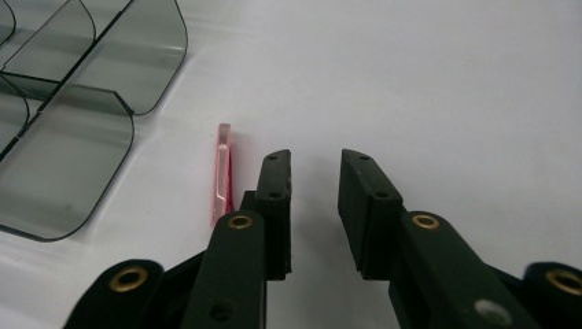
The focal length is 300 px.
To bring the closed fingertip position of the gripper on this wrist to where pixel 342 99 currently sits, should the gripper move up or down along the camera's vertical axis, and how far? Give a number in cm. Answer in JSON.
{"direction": "up", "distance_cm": 3.9}

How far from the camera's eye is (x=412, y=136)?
0.442ft

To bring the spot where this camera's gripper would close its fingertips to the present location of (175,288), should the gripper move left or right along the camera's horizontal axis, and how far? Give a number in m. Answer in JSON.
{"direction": "left", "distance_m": 0.032}

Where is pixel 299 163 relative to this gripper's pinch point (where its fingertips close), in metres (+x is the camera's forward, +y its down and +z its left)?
(0.019, -0.007, 0.005)

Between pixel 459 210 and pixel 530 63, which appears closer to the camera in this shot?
pixel 459 210

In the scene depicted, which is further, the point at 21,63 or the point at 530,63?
the point at 21,63

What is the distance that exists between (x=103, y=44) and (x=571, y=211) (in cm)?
24.6

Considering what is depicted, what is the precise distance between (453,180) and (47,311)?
0.164 metres

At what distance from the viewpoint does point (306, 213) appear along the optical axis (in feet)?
0.396

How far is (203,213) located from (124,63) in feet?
0.350

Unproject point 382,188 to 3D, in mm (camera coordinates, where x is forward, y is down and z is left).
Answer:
(76, 6, -23)

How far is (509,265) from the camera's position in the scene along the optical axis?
10.6cm

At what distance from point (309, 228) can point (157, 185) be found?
0.069 m

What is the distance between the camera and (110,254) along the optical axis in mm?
117

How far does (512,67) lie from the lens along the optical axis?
0.150m

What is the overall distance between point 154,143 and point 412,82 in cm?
13.0

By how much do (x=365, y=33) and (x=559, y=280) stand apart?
0.489 ft

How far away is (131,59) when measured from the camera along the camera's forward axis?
16.9cm

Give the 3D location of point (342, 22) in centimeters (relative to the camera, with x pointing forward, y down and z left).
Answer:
(17.6, -8.4, -3.1)

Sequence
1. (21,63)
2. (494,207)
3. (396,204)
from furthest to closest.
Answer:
1. (21,63)
2. (494,207)
3. (396,204)

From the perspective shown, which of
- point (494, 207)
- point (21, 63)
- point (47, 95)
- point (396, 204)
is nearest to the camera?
point (396, 204)

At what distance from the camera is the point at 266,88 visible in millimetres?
154

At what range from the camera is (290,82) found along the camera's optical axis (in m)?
0.155

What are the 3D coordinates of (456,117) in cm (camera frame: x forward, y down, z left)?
(13.8, -2.2, -7.7)

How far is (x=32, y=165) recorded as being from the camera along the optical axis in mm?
139

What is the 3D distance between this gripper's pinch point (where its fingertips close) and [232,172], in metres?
0.039

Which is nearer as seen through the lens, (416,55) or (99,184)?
(99,184)
